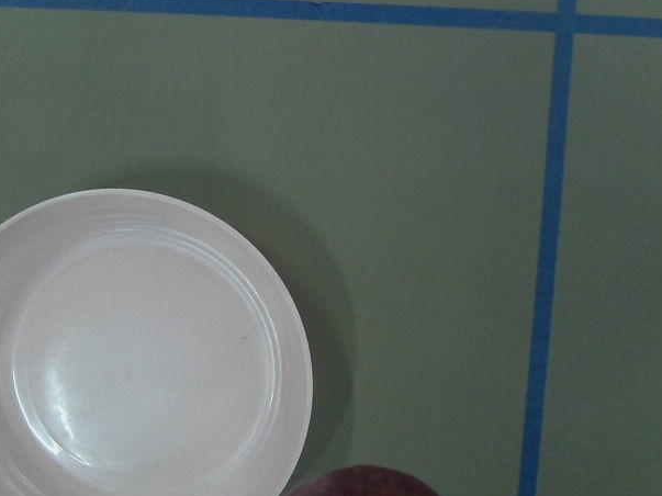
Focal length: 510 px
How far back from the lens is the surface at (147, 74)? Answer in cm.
27.7
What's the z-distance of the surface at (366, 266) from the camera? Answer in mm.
282
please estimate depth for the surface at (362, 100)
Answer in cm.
27.7
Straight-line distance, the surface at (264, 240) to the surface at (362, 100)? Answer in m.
0.094
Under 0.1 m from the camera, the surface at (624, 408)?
No
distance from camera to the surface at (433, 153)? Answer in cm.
27.8
